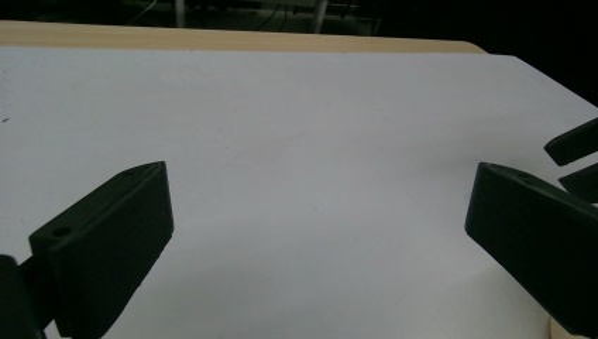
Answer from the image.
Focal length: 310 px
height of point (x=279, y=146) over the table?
0.0 in
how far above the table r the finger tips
3.8 in
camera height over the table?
6.8 in
